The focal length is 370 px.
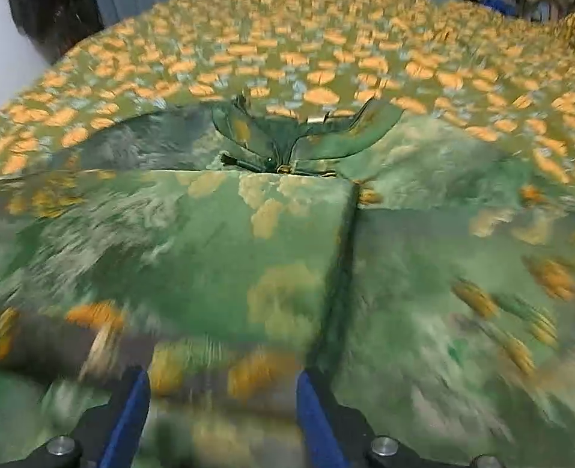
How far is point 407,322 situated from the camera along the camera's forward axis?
0.157 meters

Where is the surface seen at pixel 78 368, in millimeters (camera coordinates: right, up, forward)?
(-86, -56, 129)

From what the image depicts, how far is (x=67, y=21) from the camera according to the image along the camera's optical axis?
64.51 inches

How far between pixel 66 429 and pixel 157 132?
0.251 meters

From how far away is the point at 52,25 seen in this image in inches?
63.93

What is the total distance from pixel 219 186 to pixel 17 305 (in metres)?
0.131

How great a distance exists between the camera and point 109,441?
0.068 m

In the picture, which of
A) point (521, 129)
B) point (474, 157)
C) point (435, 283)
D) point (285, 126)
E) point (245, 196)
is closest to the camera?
point (435, 283)

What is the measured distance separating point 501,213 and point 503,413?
0.126 metres

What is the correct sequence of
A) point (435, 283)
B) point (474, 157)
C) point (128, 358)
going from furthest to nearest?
point (474, 157) > point (435, 283) > point (128, 358)

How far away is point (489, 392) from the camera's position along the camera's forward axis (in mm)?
126

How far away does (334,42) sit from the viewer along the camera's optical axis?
24.00 inches

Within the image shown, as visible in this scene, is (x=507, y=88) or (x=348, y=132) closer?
(x=348, y=132)

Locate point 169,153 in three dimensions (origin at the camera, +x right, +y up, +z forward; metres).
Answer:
(-0.095, 0.068, 0.288)

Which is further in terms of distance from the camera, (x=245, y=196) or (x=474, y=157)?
(x=474, y=157)

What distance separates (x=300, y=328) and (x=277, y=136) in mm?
203

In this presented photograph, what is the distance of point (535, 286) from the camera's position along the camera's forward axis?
163mm

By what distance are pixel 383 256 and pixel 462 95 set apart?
402 millimetres

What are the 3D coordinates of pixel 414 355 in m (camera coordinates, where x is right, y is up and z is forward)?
(0.056, -0.049, 0.145)

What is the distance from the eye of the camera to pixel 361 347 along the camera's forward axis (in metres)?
0.154

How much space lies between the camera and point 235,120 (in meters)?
0.294

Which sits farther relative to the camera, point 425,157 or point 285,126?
point 285,126
